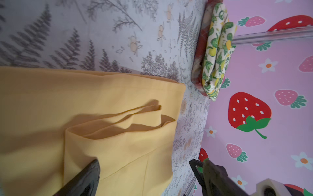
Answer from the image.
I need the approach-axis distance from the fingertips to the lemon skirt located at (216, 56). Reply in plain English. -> The lemon skirt located at (216, 56) lies ahead of the gripper tips, along the gripper axis, by 22.5 cm.
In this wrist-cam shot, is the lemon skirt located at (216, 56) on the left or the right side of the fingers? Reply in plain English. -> With respect to the fingers, the lemon skirt located at (216, 56) is located on the right.
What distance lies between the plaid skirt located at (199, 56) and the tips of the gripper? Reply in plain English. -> The Euclidean distance from the gripper fingertips to the plaid skirt located at (199, 56) is 28.3 cm.
